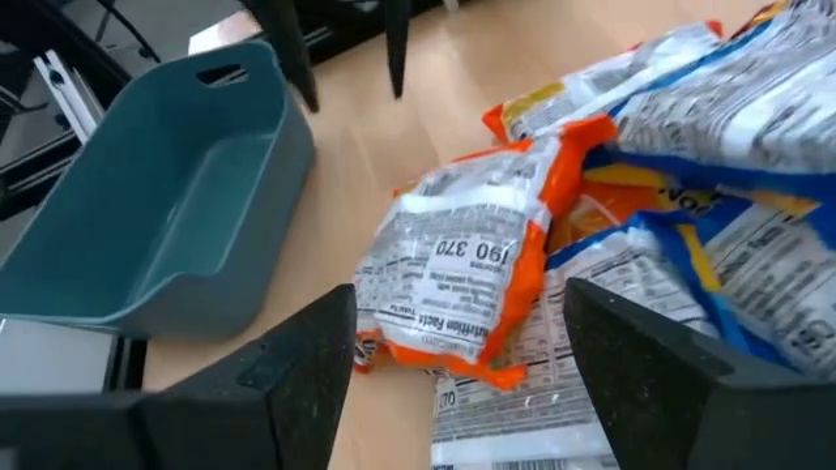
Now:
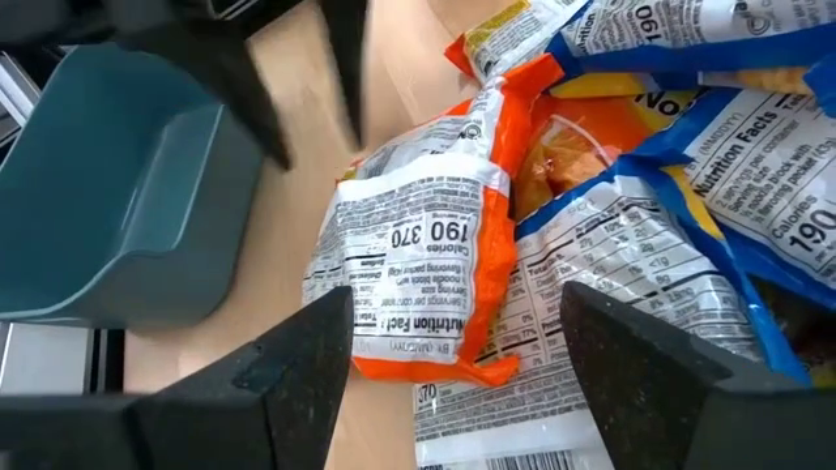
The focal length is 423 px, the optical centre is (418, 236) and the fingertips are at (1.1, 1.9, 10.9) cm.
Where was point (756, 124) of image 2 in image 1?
[766, 236]
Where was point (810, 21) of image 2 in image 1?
[813, 168]
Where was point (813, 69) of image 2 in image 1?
[816, 208]
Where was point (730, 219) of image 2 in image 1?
[740, 316]
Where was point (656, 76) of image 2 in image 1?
[679, 177]
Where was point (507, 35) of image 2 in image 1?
[543, 113]
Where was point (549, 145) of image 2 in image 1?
[576, 222]
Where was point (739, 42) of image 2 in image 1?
[753, 171]
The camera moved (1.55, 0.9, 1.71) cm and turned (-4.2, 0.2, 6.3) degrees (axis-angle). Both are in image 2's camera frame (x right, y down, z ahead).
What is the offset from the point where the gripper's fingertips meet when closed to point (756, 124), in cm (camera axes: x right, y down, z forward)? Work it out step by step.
In image 1: (766, 236)
Lens distortion: small
With the camera's turn undone = (766, 236) rotated by (4.2, -0.2, -6.3) degrees = (762, 167)
Disparity in y = 167 − 124 = 43 px
Pixels from centre = 167 − 236 = -69 px
Depth = (focal length × move down − pixels from centre × move ahead) / disparity = (423 × 0.9 − (-69) × 1.71) / 43 = (380.7 − (-117.99)) / 43 = 498.69 / 43 = 11.6 cm
Right of the camera = (x − centre x) × depth / focal length = (756 − 418) × 11.6 / 423 = 9.3 cm
Down from the camera = (y − centre y) × depth / focal length = (124 − 236) × 11.6 / 423 = -3.1 cm
Offset = (right, down, depth) − fingertips = (9.3, -3.1, 11.6) − (1.1, 1.9, 10.9) = (8.2, -5.0, 0.7) cm
Would closing now pinch that exact spot? no
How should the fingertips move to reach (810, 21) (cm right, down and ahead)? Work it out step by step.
In image 1: (813, 168)
Lens distortion: small
With the camera's turn undone = (813, 168) rotated by (4.2, -0.2, -6.3) degrees = (806, 92)
Disparity in y = 92 − 21 = 71 px
Pixels from centre = 92 − 236 = -144 px
Depth = (focal length × move down − pixels from centre × move ahead) / disparity = (423 × 0.9 − (-144) × 1.71) / 71 = (380.7 − (-246.24)) / 71 = 626.94 / 71 = 8.8 cm
Right of the camera = (x − centre x) × depth / focal length = (810 − 418) × 8.8 / 423 = 8.2 cm
Down from the camera = (y − centre y) × depth / focal length = (21 − 236) × 8.8 / 423 = -4.5 cm
Offset = (right, down, depth) − fingertips = (8.2, -4.5, 8.8) − (1.1, 1.9, 10.9) = (7.1, -6.4, -2.1) cm
Would closing now pinch that exact spot? no
